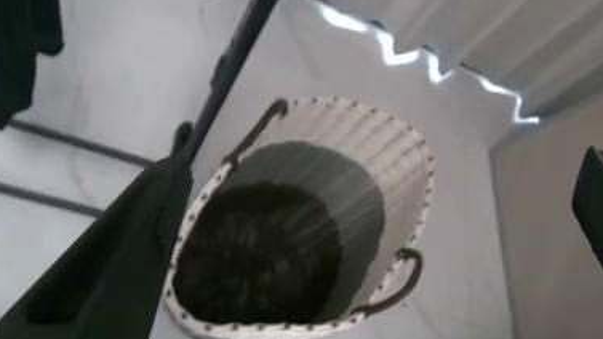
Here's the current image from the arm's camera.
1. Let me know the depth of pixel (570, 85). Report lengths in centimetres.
It's about 157.7 centimetres away.
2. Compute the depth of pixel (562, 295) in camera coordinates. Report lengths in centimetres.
Roughly 130.7 centimetres from the viewpoint.
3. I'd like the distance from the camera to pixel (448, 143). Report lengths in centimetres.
That's 157.5 centimetres.
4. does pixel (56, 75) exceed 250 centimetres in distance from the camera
no
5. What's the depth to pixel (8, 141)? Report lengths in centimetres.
That's 108.1 centimetres.
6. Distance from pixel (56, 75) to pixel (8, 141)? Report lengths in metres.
Estimated: 0.186 metres.
